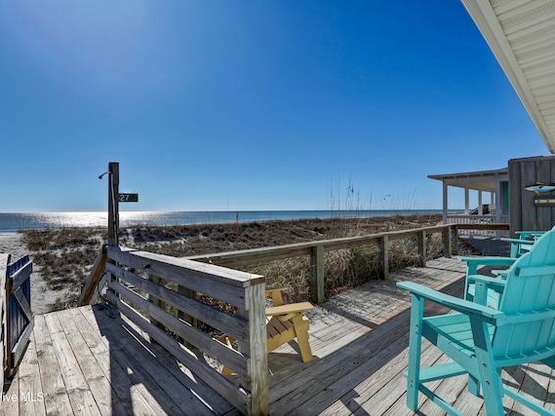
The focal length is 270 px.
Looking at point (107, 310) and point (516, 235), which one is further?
point (516, 235)

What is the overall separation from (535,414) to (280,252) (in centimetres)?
208

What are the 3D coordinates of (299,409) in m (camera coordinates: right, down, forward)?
(0.12, 1.11, 1.46)

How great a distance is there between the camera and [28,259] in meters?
2.51

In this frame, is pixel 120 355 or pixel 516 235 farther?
pixel 516 235

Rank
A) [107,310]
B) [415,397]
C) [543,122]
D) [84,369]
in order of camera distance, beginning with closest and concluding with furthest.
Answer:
[415,397], [84,369], [107,310], [543,122]

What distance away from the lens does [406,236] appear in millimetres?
4720

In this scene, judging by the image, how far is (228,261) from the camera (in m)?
2.54

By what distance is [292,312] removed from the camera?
186 cm

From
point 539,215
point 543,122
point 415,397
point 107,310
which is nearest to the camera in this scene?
point 415,397

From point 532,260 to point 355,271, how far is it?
9.84 feet

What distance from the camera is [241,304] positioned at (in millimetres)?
1300

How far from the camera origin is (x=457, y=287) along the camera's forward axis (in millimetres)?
3762

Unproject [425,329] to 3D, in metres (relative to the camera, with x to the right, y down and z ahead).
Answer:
(0.75, 0.62, 1.38)

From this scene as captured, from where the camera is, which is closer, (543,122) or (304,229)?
(543,122)

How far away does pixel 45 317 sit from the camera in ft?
9.13

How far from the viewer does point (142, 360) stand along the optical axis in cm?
193

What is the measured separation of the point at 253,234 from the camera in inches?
706

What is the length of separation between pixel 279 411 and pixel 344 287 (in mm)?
2479

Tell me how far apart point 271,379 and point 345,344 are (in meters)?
0.76

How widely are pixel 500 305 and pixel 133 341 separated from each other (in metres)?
2.56

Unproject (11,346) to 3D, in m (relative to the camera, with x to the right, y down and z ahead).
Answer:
(-1.86, 0.97, 1.77)

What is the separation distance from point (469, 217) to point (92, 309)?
38.0 ft
